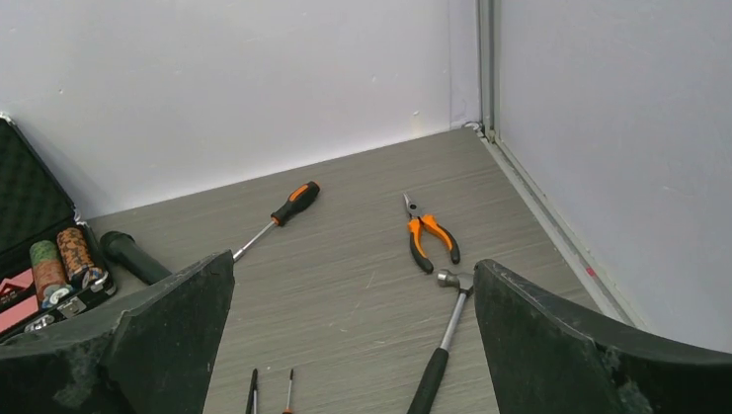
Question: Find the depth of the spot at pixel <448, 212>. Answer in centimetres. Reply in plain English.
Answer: The depth of the spot at pixel <448, 212> is 62.9 cm.

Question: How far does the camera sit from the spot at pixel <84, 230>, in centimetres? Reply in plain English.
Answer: The range from the camera to the spot at pixel <84, 230> is 72.0 cm.

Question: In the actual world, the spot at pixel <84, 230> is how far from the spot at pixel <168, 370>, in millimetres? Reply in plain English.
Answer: The Euclidean distance from the spot at pixel <84, 230> to the spot at pixel <168, 370> measures 759 mm.

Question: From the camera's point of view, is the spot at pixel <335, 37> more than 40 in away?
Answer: no

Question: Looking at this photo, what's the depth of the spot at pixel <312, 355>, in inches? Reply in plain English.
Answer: The spot at pixel <312, 355> has a depth from the camera of 19.2 in.

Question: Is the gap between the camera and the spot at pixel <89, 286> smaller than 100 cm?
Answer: yes

